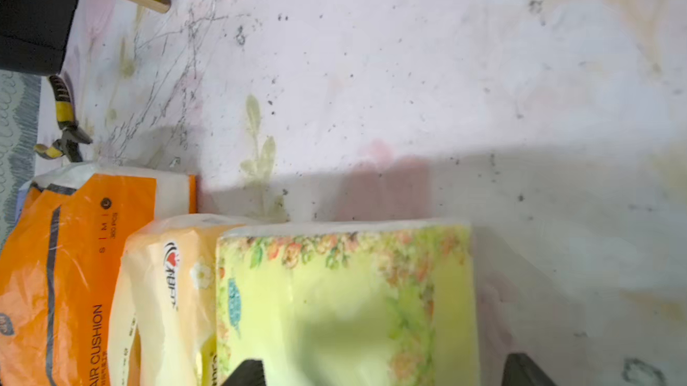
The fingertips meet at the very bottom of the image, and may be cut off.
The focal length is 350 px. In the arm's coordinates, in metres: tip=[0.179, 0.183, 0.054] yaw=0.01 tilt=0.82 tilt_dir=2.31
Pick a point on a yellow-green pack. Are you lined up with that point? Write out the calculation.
Yellow-green pack: pixel (346, 304)
Where the gripper would land if lowered vertically: (383, 375)
Offset right in the picture ≈ -0.007 m
Offset up in the picture ≈ 0.018 m
Picture right, in the arm's axes = (cos(yaw), sin(yaw)) = (cos(0.01), sin(0.01)) = (1.000, 0.010)
Picture up, in the arm's axes = (-sin(yaw), cos(yaw)) = (-0.010, 1.000)
Move = offset right * picture right + offset up * picture up = -0.007 * (1.000, 0.010) + 0.018 * (-0.010, 1.000) = (-0.007, 0.018) m
New position = tip + move = (0.179, 0.183) + (-0.007, 0.018) = (0.172, 0.201) m
Distance to move = sqrt((-0.007)^2 + 0.018^2) = 0.019 m
Lined up (within 0.02 m)? 0.019 < 0.02, so yes
